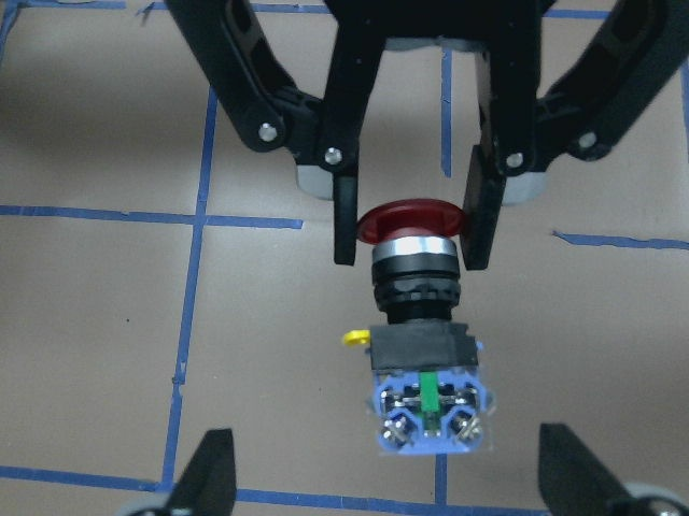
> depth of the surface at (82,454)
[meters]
approximately 0.445 m
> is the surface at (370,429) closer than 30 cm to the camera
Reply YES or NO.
NO
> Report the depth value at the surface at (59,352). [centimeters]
approximately 46.6 cm
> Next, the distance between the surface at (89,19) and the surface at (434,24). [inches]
approximately 21.9 in
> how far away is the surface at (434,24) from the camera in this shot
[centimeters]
approximately 12.5 cm
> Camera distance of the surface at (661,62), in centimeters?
approximately 12.7 cm
